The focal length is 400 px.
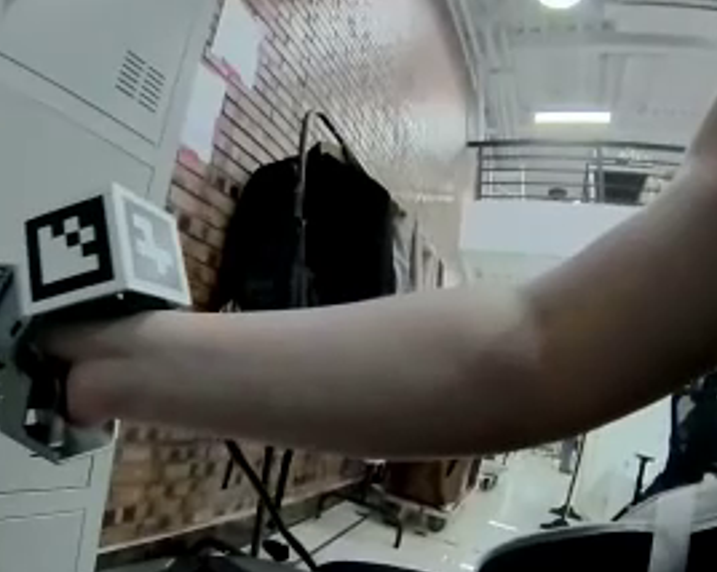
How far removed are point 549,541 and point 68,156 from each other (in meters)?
0.616

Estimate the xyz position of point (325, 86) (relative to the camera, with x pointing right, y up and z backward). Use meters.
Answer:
(-0.118, 0.947, -1.914)

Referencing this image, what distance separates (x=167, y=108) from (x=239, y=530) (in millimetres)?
1551

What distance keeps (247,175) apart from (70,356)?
126.4 centimetres

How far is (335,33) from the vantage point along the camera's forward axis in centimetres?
206.2

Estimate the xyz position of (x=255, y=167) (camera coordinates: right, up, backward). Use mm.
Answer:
(-342, 428, -1402)

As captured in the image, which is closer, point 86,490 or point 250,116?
point 86,490

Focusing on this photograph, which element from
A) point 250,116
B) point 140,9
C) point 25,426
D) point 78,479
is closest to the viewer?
point 25,426

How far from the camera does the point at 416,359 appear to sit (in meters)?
0.207

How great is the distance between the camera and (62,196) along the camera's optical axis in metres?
0.353

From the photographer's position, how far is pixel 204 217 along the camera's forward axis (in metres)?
1.156

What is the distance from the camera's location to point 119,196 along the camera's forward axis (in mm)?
191

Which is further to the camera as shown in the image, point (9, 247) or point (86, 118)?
point (86, 118)

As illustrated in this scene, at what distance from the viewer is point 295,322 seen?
212 millimetres

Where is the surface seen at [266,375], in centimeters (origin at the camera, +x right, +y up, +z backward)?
(-4.4, -4.4, -19.4)

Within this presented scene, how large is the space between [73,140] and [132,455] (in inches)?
34.93

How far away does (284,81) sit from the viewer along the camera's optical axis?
1590mm

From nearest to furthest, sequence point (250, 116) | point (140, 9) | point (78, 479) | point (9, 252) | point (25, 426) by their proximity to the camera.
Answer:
point (25, 426) < point (9, 252) < point (78, 479) < point (140, 9) < point (250, 116)

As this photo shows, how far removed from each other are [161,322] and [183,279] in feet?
0.145

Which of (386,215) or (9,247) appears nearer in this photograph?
(9,247)

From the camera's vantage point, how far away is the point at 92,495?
36.6 cm

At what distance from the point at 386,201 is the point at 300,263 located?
42.7cm

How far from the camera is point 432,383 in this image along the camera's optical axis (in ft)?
0.675
